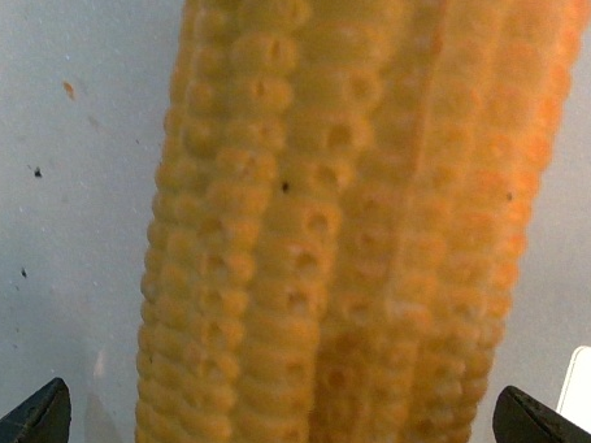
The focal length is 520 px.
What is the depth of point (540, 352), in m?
0.116
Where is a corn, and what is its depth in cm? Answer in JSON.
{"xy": [363, 117], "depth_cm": 6.0}
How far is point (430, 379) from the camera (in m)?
0.071
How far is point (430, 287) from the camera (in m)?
0.066
